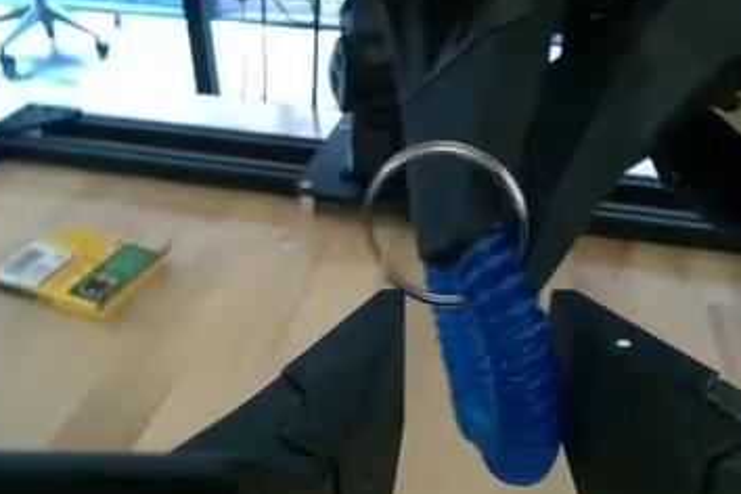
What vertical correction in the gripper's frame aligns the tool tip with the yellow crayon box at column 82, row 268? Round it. Down: 6 in.
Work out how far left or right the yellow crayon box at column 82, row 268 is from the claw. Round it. Left: 10 in.
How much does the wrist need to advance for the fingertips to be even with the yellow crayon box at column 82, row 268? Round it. 13 in.
